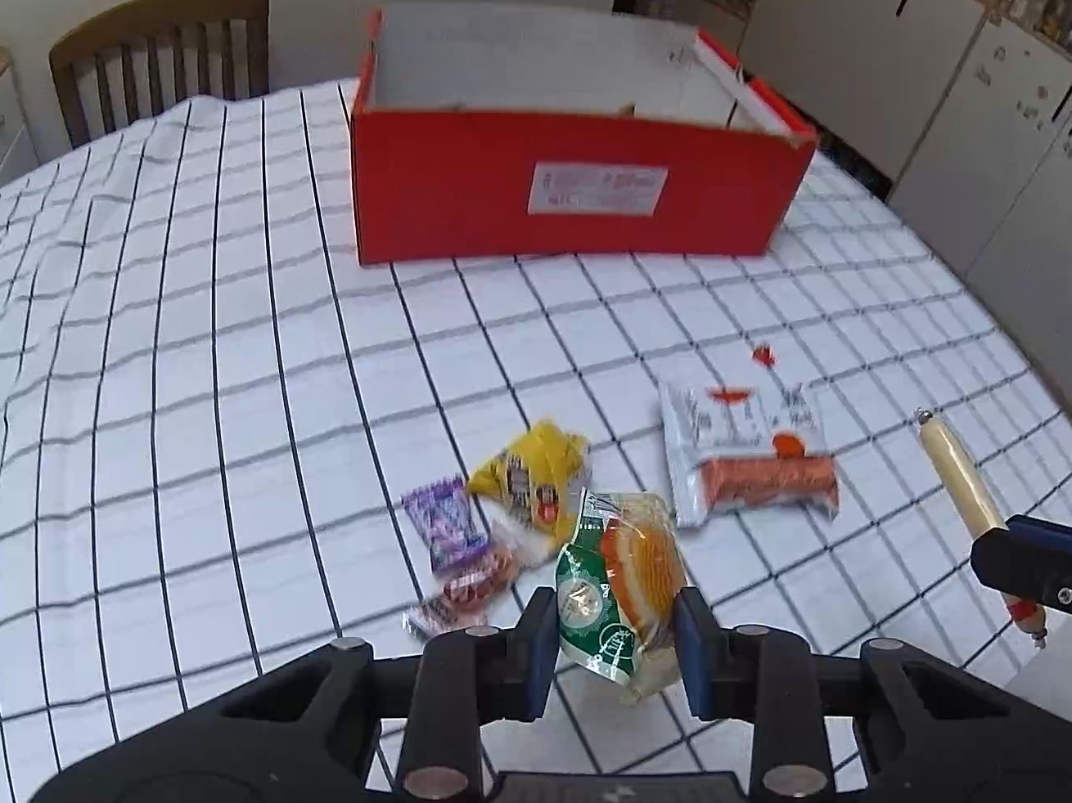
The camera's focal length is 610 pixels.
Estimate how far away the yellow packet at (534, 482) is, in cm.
24.9
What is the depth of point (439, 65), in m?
0.401
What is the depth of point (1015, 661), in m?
0.274
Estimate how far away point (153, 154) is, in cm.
34.9
